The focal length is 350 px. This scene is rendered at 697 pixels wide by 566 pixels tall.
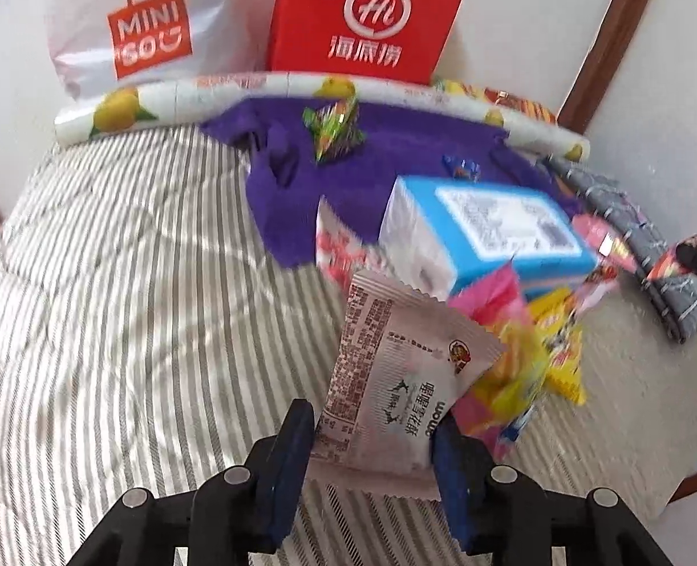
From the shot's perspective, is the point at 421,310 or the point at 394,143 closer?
the point at 421,310

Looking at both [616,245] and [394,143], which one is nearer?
[616,245]

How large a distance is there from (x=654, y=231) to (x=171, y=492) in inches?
28.77

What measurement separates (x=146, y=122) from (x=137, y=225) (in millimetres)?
163

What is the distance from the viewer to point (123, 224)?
0.232m

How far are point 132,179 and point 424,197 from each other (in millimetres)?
256

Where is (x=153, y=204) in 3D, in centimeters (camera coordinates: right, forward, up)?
(-16.0, 25.2, 6.8)

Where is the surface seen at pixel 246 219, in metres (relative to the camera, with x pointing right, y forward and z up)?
(-0.078, 0.258, 0.049)

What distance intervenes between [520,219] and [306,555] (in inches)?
9.69

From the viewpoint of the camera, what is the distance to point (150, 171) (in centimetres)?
28.0

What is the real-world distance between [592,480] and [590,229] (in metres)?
0.212

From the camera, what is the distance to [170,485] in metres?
0.128

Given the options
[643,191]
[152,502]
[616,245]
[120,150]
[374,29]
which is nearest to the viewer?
[152,502]

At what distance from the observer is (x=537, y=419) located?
19.0 cm

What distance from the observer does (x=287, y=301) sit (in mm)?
213

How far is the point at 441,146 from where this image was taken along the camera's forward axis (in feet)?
1.349

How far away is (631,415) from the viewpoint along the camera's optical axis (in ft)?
0.676

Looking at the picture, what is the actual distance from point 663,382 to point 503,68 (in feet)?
2.103

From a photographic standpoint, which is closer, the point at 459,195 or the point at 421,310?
the point at 421,310

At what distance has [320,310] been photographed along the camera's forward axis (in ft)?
0.705

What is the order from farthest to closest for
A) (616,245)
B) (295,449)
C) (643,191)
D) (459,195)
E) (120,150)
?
(643,191)
(120,150)
(616,245)
(459,195)
(295,449)

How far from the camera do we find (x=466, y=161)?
0.369 meters

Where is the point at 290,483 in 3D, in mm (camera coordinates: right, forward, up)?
(-16, 79, -51)
